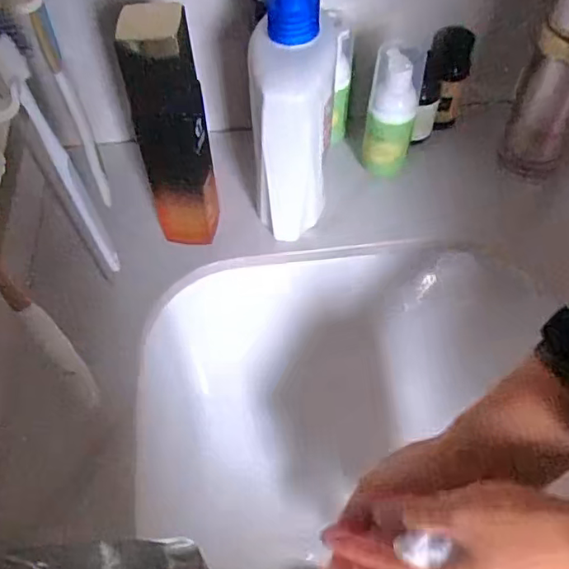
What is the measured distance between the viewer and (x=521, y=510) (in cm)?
29.4

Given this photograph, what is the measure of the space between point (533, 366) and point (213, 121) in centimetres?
31.1

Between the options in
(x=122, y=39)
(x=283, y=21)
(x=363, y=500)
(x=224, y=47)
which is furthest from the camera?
(x=224, y=47)

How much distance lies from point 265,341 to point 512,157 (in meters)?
0.241

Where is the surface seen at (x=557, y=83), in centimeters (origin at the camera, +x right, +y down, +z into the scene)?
(18.0, -13.4, 39.8)

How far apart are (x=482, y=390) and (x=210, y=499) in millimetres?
232

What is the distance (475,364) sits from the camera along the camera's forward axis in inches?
19.03

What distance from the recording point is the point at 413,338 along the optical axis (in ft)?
1.583

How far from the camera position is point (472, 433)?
348 millimetres

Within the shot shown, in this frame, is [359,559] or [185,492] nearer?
[359,559]

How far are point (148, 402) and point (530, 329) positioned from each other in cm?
29.7

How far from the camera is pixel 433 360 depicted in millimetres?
488

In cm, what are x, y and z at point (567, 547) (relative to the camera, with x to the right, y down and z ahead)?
(12.4, 11.6, 27.9)

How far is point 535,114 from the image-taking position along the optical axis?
0.427m

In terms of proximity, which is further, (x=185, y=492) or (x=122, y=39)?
(x=185, y=492)

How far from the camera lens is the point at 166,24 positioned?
29.6 cm

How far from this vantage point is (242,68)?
44.7cm

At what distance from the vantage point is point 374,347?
19.18 inches

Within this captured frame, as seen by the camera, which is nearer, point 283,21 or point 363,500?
point 283,21

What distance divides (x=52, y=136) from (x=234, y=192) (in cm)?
31.0

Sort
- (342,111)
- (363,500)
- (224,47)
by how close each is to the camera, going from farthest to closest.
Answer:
(342,111) → (224,47) → (363,500)

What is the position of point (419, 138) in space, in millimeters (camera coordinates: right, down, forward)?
(111, -121, 489)

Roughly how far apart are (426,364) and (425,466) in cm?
14.8
